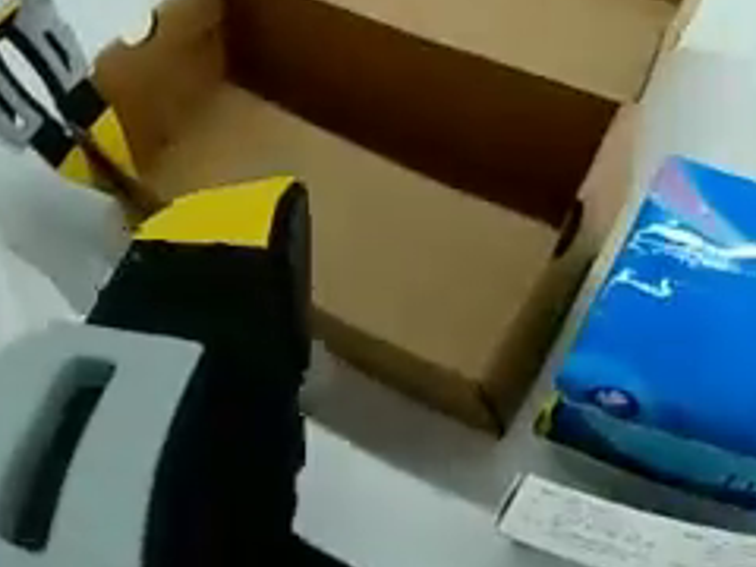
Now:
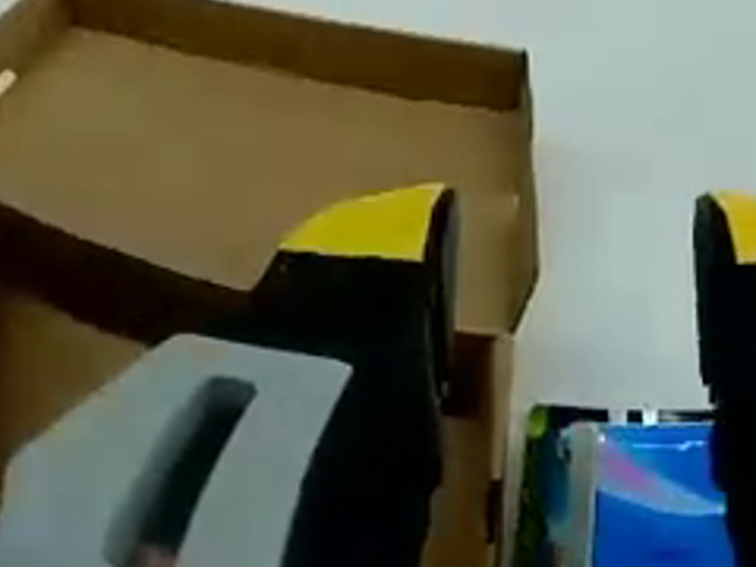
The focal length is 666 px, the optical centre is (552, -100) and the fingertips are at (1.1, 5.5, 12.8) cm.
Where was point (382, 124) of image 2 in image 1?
out of view
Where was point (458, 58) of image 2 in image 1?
out of view
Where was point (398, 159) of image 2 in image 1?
[584, 16]
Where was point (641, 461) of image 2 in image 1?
[696, 183]
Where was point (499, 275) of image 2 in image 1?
[634, 78]
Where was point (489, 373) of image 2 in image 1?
[612, 127]
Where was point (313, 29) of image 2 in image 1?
out of view
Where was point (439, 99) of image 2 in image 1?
out of view
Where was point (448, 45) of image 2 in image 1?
out of view
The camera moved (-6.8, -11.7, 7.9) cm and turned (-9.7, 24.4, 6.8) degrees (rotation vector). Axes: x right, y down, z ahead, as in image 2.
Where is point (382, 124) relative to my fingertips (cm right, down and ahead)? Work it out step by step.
In image 1: out of view, so can't triangulate
Depth ~ 33.1 cm
Right of the camera ~ -9.0 cm
Down from the camera ~ 11.9 cm
From the fingertips = (right, down, depth) - fingertips = (-9.0, 11.9, 33.1) - (1.1, 5.5, 12.8) = (-10.1, 6.4, 20.3) cm
Between the fingers? no
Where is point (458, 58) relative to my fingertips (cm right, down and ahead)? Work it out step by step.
In image 1: out of view, so can't triangulate
Depth ~ 34.5 cm
Right of the camera ~ -5.0 cm
Down from the camera ~ 8.4 cm
From the fingertips = (right, down, depth) - fingertips = (-5.0, 8.4, 34.5) - (1.1, 5.5, 12.8) = (-6.1, 2.9, 21.7) cm
Between the fingers? no
